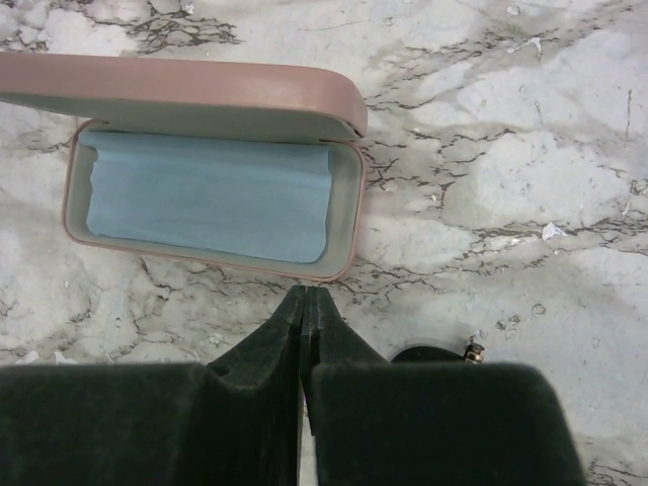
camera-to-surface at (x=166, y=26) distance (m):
0.225
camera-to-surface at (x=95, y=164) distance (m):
0.230
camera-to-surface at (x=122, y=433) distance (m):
0.031
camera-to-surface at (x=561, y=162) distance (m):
0.187
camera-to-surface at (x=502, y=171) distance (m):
0.191
